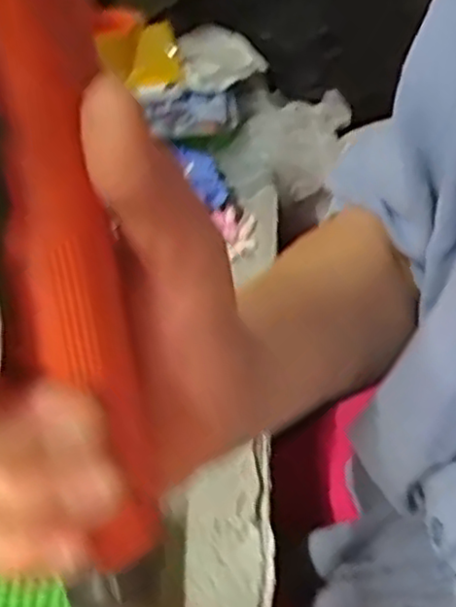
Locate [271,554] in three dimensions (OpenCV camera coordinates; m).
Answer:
(0.023, 0.130, 0.368)

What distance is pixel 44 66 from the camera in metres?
0.17

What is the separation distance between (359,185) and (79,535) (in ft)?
0.82

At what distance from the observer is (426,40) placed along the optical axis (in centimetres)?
31.9

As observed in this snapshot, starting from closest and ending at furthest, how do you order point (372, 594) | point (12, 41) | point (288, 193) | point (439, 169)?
1. point (12, 41)
2. point (439, 169)
3. point (372, 594)
4. point (288, 193)

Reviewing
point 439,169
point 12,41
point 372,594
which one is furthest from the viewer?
point 372,594

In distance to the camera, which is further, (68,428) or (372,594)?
(372,594)

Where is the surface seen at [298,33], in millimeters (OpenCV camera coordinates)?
(68, -262, 701)

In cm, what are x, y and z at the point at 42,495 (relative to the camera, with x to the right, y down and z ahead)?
(-4.3, 4.5, 16.6)

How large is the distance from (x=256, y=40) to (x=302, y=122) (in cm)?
9.5

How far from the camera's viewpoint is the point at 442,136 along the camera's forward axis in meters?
0.31

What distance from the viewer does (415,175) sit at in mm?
329

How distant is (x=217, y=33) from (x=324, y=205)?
19.5 cm

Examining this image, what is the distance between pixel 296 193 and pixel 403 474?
39.3 cm

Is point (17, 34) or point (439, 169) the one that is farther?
point (439, 169)

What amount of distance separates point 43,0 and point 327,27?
0.60 meters

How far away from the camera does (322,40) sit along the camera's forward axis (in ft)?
2.35

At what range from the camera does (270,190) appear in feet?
1.97

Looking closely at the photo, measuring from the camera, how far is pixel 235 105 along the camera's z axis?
2.167 feet

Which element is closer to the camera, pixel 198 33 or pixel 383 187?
pixel 383 187

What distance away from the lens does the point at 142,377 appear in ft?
0.63

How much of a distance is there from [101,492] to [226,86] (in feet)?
1.84

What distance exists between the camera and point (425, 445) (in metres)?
0.28
